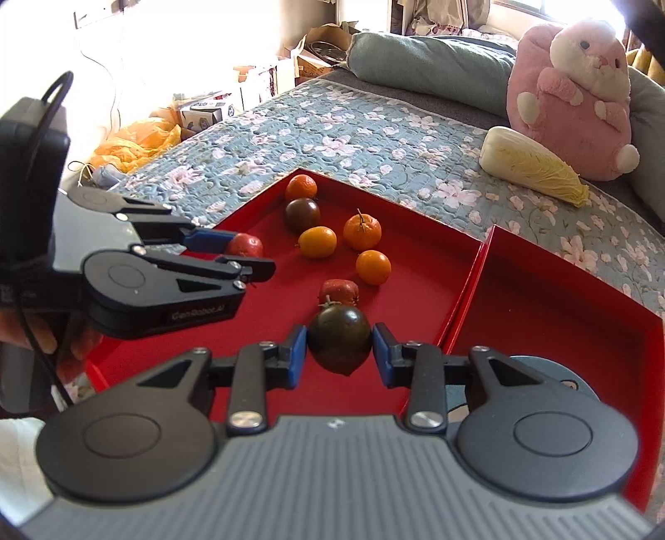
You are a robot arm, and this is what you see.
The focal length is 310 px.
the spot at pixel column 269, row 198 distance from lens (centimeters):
35.8
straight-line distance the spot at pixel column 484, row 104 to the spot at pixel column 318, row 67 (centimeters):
133.7
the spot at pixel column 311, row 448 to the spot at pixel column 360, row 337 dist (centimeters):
8.9
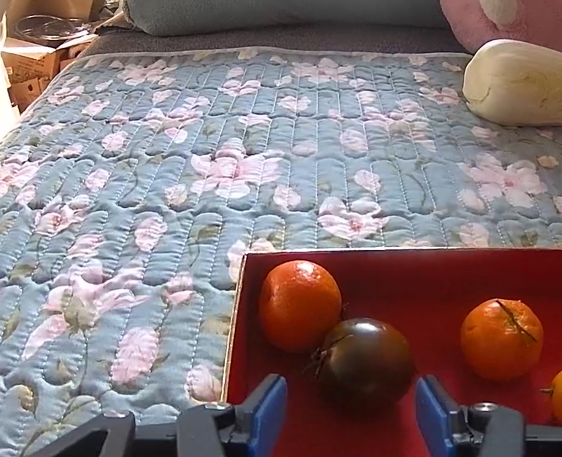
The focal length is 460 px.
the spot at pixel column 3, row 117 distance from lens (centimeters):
129.2
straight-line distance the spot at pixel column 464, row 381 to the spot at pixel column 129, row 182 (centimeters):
25.9
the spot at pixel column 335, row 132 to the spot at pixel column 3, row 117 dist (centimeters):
137.5
